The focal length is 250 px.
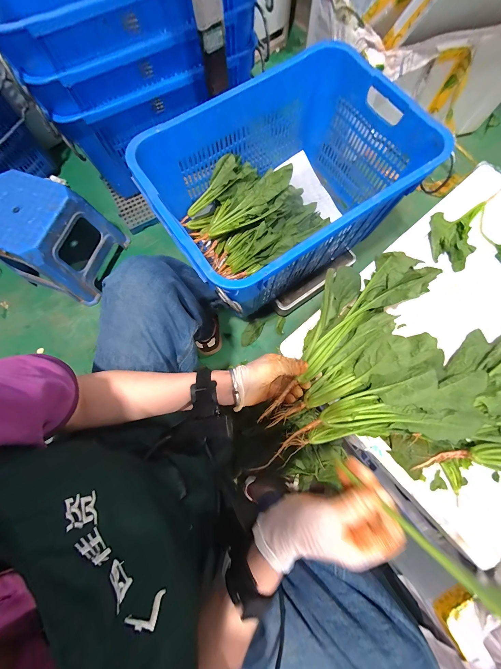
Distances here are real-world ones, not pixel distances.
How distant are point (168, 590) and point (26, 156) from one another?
1219mm

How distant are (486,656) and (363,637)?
276mm

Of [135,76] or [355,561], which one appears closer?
[355,561]

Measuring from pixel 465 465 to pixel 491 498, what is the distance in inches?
2.38

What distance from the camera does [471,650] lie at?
1.264 ft

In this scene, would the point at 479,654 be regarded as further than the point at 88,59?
No

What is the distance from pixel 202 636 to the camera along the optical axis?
26.2 cm

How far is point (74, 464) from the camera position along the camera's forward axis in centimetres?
22.7

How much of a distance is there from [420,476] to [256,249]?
593 mm

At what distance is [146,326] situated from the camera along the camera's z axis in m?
0.351

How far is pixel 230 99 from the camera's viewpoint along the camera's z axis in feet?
1.831

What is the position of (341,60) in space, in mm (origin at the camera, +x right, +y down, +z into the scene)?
(212, -639, 581)

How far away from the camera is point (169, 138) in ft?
1.817

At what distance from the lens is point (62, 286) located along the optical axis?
78.2cm

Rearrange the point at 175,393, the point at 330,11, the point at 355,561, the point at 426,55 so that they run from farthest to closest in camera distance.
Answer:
the point at 330,11 > the point at 426,55 > the point at 175,393 > the point at 355,561

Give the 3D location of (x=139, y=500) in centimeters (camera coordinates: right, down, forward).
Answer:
(-10.8, 16.2, 24.3)

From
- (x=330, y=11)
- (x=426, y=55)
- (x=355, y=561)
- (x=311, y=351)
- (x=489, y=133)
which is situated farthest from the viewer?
(x=489, y=133)

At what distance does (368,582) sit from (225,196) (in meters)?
0.837

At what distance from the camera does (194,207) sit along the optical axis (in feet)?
2.325

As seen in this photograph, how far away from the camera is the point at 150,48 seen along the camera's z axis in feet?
1.854

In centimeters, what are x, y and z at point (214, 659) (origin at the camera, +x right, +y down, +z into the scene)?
(-3.5, 32.2, 24.6)

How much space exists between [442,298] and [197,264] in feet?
1.601
